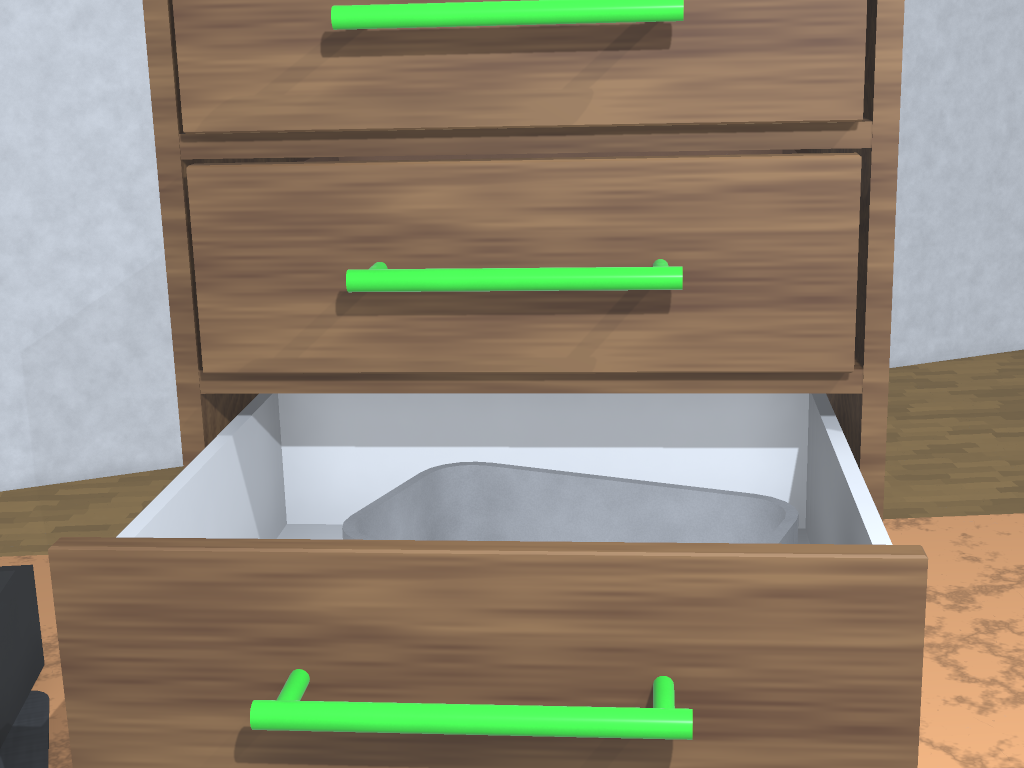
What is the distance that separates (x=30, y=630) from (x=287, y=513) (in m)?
0.234

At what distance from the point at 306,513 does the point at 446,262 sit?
228 millimetres

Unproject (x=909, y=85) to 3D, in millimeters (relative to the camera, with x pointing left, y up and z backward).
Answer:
(-1303, 979, -4744)

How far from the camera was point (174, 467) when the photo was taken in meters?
4.099

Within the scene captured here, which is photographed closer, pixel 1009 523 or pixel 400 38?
pixel 400 38

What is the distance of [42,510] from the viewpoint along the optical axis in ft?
12.376

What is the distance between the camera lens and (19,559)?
1.215 meters

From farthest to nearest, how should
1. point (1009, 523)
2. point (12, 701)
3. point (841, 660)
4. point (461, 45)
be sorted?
point (1009, 523), point (12, 701), point (461, 45), point (841, 660)

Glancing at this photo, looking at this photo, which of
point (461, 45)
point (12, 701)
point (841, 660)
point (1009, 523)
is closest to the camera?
point (841, 660)

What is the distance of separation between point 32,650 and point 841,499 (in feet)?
1.905

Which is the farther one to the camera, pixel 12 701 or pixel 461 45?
pixel 12 701

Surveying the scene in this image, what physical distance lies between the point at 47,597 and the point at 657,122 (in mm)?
684

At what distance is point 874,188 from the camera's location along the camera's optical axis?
0.704m

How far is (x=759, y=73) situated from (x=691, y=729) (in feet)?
1.063

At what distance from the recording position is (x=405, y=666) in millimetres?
554

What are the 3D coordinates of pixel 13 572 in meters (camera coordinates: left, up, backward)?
(0.340, -0.128, -0.985)

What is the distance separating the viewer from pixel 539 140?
71.3 centimetres

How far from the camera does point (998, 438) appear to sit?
163.91 inches

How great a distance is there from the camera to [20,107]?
373.0 centimetres

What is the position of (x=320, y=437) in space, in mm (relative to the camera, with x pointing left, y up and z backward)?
(114, -32, -863)

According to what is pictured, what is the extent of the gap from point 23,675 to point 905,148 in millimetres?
4278

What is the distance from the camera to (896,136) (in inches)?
27.42
